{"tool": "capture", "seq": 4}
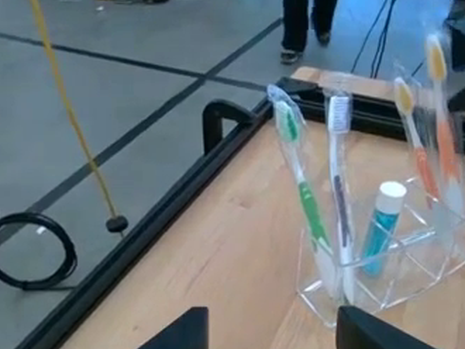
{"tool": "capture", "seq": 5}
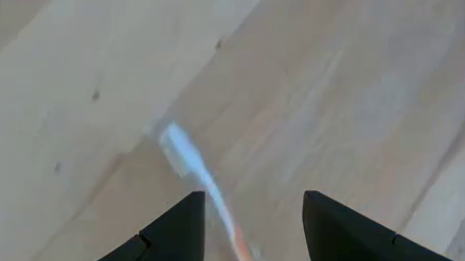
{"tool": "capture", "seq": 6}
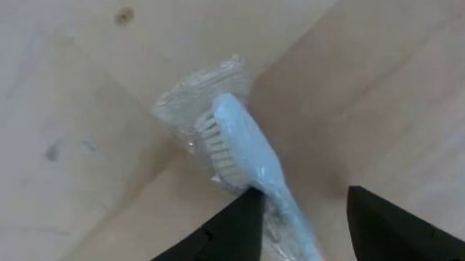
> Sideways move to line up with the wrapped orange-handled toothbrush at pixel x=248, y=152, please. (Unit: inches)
left by 0.7 inches
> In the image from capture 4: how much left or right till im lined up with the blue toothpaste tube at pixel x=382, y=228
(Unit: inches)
right by 4.6 inches
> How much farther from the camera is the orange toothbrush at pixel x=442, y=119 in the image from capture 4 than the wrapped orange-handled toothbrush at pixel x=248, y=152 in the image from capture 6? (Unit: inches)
10.4 inches
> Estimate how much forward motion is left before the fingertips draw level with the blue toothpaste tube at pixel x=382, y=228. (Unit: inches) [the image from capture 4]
10.3 inches
